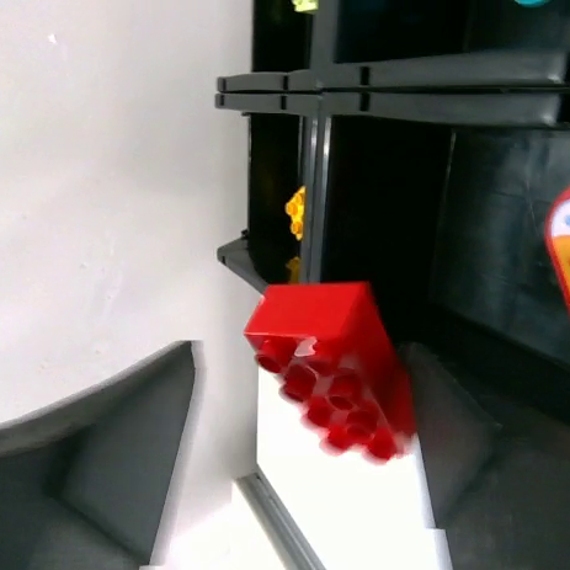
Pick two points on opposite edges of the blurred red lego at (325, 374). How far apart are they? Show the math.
Physical size: about 3.5 cm
Edges: (283, 393), (391, 346)
Apparent size = sqrt((391 - 283)^2 + (393 - 346)^2) = 118 px
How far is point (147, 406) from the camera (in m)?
0.113
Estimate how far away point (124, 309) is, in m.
0.498
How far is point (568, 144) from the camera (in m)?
0.200
